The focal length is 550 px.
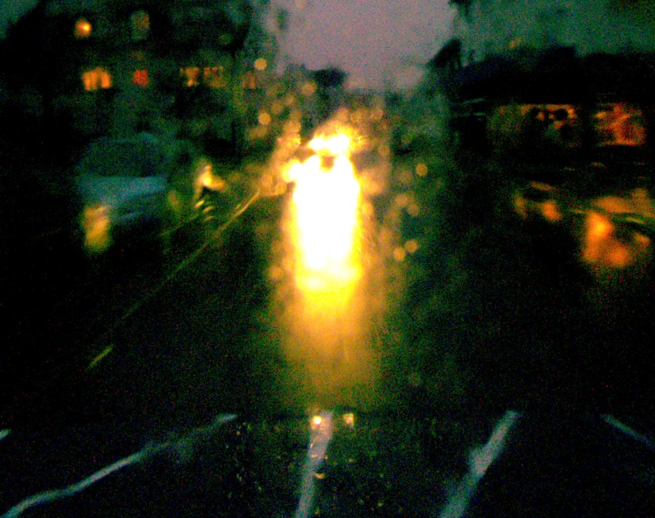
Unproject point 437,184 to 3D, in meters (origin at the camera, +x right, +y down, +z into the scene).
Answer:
(3.18, -2.14, 15.80)

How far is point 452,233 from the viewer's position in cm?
856

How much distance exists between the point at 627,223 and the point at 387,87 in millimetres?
46697

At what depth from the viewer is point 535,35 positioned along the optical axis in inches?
916

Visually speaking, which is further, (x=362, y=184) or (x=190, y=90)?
(x=190, y=90)

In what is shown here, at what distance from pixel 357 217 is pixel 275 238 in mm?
2093

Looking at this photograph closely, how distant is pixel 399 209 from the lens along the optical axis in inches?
434

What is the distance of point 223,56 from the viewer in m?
30.6

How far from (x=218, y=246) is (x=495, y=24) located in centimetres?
2550

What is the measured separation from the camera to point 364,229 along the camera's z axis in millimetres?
9105

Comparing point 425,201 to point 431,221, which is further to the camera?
point 425,201

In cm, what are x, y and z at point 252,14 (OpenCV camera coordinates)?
(-469, -1481, 3141)

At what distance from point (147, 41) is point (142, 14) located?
1.66 meters

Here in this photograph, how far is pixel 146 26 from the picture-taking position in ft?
106

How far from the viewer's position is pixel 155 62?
103 ft

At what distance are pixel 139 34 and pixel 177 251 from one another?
2894 centimetres

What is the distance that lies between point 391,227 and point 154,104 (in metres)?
27.0

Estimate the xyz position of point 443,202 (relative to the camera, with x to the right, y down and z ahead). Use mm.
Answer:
(2481, -1205, 11837)

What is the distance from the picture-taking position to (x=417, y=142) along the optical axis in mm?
31839

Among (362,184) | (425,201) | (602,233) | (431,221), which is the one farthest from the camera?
(602,233)

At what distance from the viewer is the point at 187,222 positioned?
7787 mm

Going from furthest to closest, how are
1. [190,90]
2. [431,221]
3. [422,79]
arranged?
[422,79], [190,90], [431,221]
